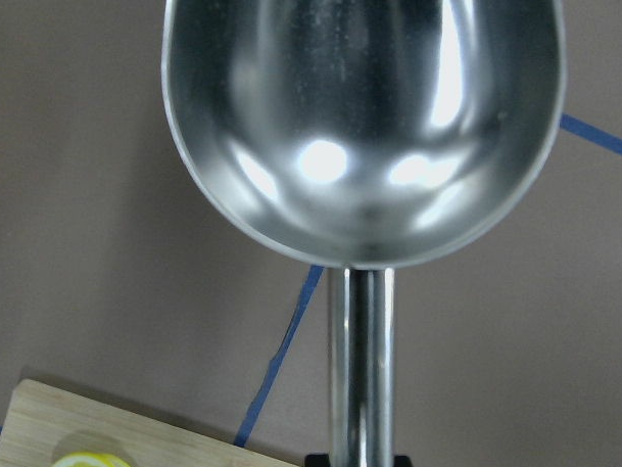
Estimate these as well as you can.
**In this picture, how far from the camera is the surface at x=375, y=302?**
11.3 cm

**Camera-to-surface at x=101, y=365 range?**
37.8 cm

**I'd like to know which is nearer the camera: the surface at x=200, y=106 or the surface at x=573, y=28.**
The surface at x=200, y=106

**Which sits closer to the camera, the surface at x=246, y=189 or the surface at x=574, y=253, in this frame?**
The surface at x=246, y=189

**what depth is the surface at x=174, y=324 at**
37.0 cm

